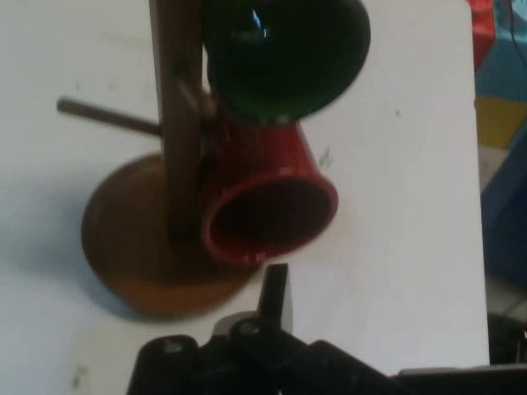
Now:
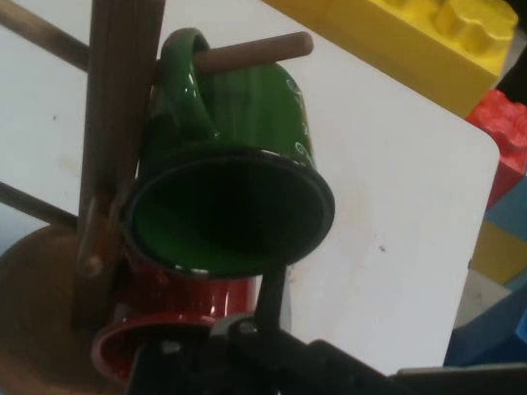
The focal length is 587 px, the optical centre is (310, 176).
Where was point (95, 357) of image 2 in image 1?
[206, 239]
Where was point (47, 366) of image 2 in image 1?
[161, 274]
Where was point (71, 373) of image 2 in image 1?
[183, 274]
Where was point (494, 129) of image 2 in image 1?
hidden
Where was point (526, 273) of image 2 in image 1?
[522, 130]
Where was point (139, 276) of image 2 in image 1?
[222, 156]
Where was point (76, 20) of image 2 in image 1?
[57, 0]
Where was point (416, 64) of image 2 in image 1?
out of view
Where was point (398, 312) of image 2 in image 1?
[430, 158]
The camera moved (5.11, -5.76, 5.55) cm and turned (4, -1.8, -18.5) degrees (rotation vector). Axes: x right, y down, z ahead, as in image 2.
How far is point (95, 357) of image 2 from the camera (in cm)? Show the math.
Same point in image 1: (206, 239)
Lens distortion: small
With the camera's turn undone = (206, 239) rotated by (-4, 1.8, 18.5) degrees = (203, 246)
Disparity in y = 246 - 357 = -111 px
Pixels from centre = 246 - 176 = 70 px
Depth = (focal length * move down - pixels from centre * move ahead) / disparity = (587 * (-5.76) - 70 * 5.55) / (-111) = (-3381.12 - 388.5) / (-111) = -3769.62 / (-111) = 34.0 cm
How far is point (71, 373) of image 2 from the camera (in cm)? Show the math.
Same point in image 1: (183, 274)
Lens distortion: small
With the camera's turn undone = (183, 274) rotated by (-4, 1.8, 18.5) degrees = (169, 272)
Disparity in y = 272 - 373 = -101 px
Pixels from centre = 272 - 176 = 96 px
Depth = (focal length * move down - pixels from centre * move ahead) / disparity = (587 * (-5.76) - 96 * 5.55) / (-101) = (-3381.12 - 532.8) / (-101) = -3913.92 / (-101) = 38.8 cm
